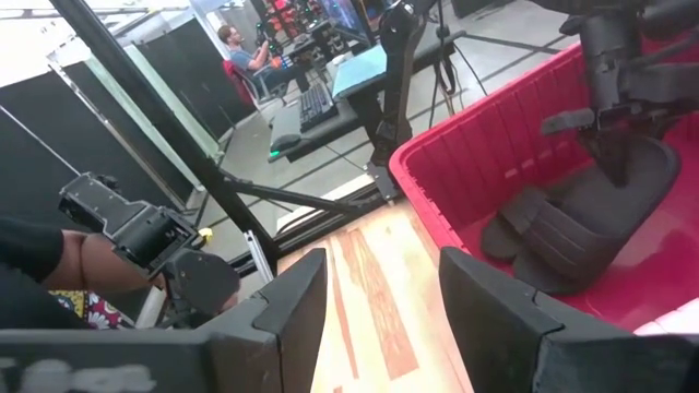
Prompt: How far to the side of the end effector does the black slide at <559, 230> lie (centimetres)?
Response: It comes to 25.4 cm to the right.

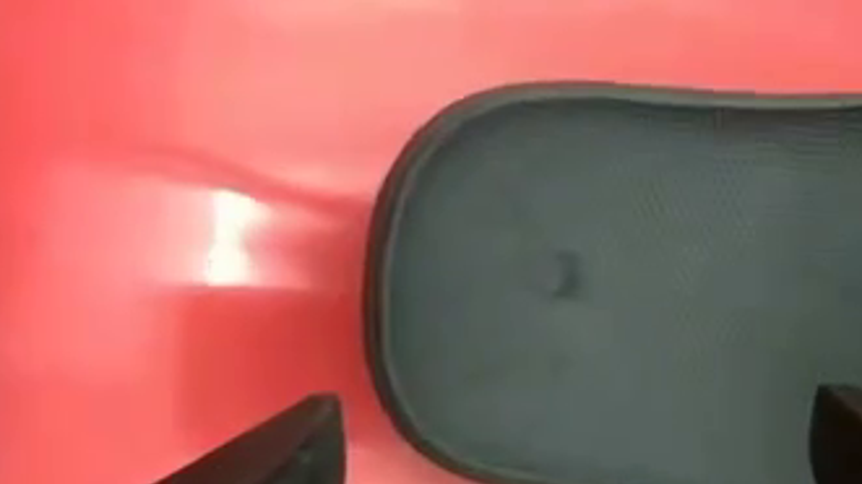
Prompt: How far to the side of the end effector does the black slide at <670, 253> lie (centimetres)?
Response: It comes to 2.1 cm to the right.

